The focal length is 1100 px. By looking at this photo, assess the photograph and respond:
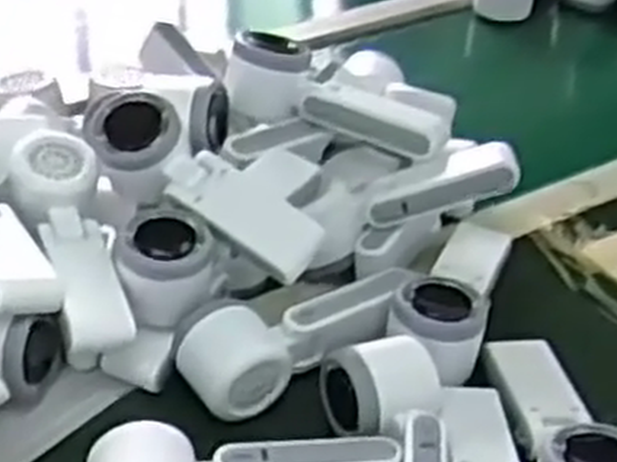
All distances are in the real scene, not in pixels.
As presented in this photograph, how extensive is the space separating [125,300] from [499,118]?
0.730 metres

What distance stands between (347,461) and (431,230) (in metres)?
0.257

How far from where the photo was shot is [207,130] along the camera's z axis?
2.490 feet

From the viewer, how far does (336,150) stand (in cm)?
82.2

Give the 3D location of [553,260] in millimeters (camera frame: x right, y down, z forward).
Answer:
(177, 22, 811)

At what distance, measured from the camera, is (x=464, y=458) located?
24.16 inches

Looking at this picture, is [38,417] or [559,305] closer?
[38,417]

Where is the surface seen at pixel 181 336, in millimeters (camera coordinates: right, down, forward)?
(-76, 63, 654)

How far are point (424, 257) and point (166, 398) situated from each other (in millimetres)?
229

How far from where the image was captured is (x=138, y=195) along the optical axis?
2.347ft

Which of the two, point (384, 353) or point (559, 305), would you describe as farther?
point (559, 305)

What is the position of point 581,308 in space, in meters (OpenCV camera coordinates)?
(0.190, 0.055, 0.778)

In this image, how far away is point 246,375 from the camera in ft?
2.077

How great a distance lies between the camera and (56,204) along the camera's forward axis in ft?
2.277

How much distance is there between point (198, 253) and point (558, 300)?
281mm

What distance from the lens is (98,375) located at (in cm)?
66.6

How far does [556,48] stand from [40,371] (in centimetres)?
76.6

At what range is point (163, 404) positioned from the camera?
0.657 meters

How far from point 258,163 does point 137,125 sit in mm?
86

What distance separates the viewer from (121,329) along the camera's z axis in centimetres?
63.1
